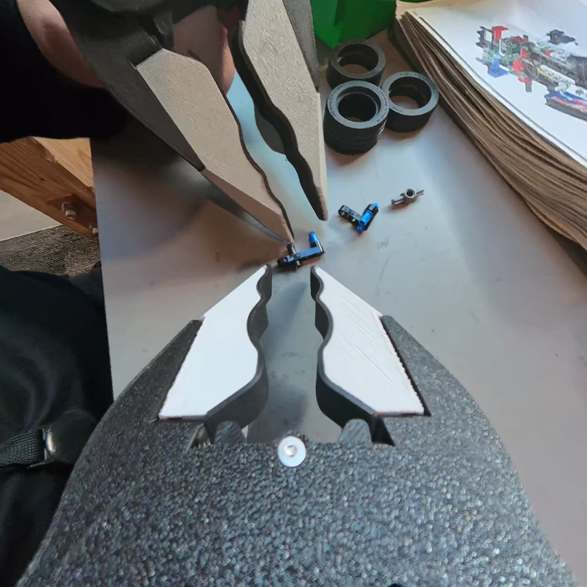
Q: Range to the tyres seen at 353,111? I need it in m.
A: About 0.186 meters from the camera.
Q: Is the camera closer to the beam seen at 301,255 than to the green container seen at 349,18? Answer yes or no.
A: yes
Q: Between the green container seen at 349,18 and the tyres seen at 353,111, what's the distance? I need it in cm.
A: About 6.5 centimeters apart.
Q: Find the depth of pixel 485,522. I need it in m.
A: Depth: 0.042 meters.
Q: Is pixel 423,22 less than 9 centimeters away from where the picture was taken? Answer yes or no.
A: no
